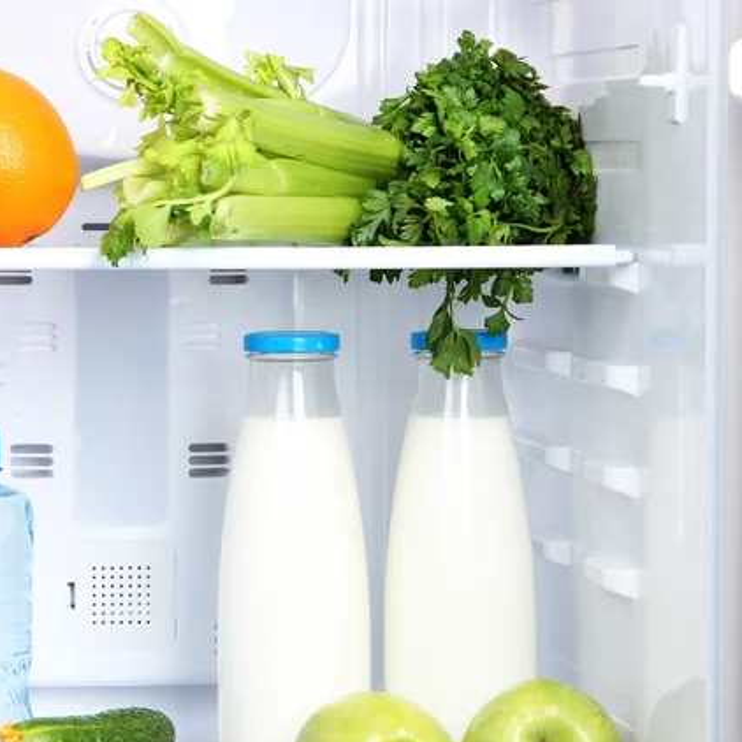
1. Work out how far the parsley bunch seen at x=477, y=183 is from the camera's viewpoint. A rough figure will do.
129 cm
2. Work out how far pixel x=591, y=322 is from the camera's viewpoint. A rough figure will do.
135 cm
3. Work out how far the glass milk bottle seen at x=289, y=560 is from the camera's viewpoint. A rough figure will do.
133 cm
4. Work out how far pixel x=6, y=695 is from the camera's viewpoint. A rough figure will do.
137 cm
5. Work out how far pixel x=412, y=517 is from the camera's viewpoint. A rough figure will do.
135 cm
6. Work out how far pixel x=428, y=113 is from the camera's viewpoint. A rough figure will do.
131 cm
